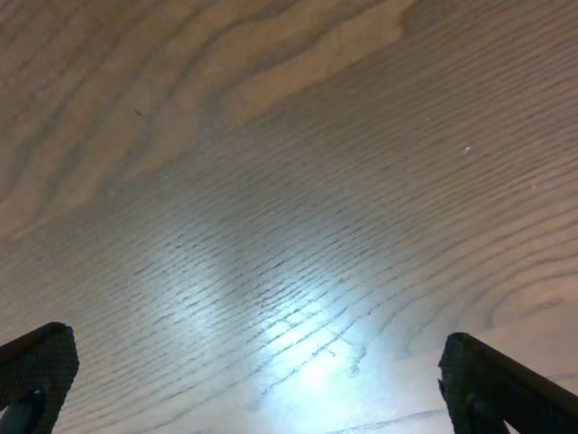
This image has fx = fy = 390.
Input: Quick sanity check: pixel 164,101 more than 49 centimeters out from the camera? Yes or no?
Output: no
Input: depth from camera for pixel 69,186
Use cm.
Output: approximately 21.4 centimeters
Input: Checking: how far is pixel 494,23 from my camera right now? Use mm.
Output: approximately 193 millimeters
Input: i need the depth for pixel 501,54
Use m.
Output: approximately 0.197 meters
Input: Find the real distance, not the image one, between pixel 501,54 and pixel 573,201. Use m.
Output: approximately 0.090 meters
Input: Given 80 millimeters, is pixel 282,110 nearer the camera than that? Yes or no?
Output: no
